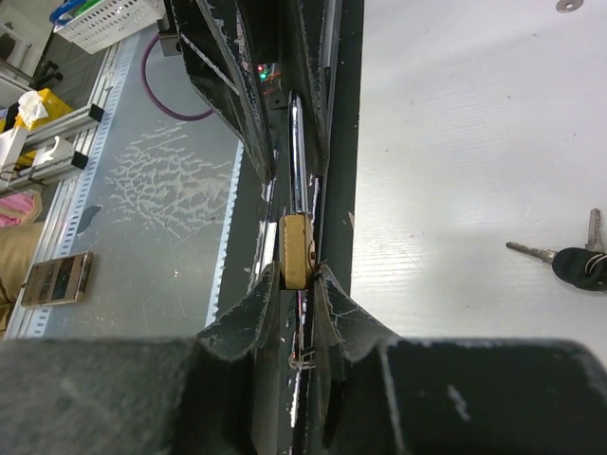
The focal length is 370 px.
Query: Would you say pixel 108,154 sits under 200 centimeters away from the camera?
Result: yes
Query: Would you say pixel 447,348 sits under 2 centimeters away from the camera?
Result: no
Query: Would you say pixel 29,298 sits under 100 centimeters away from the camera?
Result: yes
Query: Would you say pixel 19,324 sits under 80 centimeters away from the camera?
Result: yes
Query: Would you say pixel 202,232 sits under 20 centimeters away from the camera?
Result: no
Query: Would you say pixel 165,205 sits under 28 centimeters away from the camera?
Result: no
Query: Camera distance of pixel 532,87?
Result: Close to 33.0 centimeters.
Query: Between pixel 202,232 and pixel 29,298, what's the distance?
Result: Around 36.4 centimeters, point to point.
